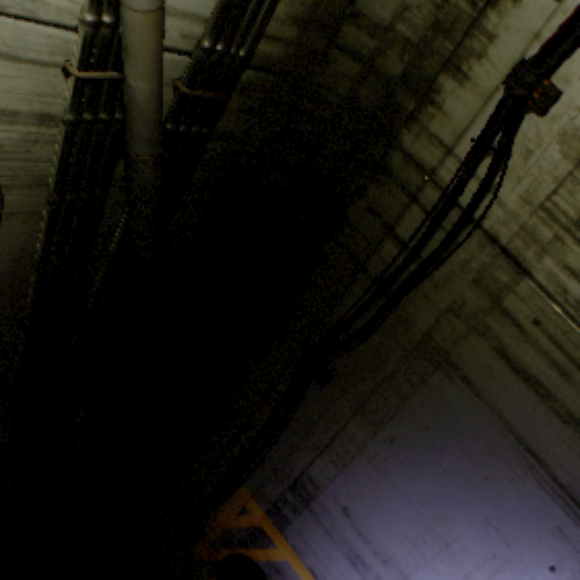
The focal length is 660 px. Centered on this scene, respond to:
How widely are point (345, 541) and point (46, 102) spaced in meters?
4.74

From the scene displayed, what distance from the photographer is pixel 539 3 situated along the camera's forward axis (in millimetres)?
4906

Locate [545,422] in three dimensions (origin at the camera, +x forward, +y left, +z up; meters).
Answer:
(5.05, -2.03, -1.07)

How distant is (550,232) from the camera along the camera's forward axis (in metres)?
4.95

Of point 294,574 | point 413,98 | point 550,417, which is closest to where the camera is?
point 550,417

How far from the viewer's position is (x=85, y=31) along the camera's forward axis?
3878mm

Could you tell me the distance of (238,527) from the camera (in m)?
7.41

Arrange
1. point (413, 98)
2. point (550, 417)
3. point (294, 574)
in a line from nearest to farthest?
point (550, 417) < point (413, 98) < point (294, 574)

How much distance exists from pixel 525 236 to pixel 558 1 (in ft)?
5.09

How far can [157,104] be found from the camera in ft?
14.3

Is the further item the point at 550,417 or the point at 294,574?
the point at 294,574

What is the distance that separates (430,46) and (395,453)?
339 cm

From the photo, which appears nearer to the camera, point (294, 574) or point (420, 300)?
point (420, 300)

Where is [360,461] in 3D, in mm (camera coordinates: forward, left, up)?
(6215, -695, -1706)

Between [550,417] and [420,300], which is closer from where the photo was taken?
[550,417]

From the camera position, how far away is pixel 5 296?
5.07 metres

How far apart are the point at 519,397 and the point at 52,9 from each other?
408 cm

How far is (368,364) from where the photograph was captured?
6.05m

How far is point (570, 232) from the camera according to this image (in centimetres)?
485

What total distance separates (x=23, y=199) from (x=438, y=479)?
157 inches

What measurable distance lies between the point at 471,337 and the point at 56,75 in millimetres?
3496

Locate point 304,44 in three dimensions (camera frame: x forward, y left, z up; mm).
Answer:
(5299, -125, 1747)

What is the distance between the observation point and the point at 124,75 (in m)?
4.20
